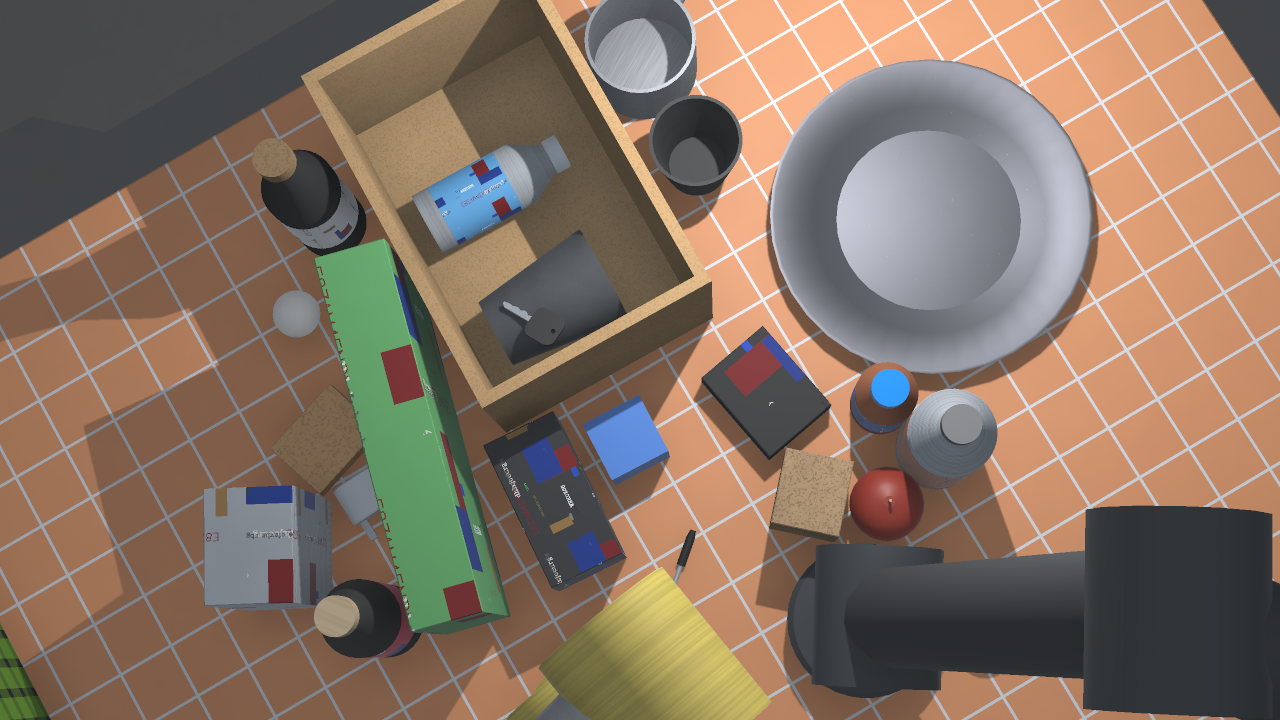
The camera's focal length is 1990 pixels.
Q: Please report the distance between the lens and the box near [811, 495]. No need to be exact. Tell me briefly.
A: Close to 1.6 m.
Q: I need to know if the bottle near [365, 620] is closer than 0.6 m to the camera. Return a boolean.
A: False
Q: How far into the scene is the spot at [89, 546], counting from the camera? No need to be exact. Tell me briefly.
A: About 1.7 m from the camera.
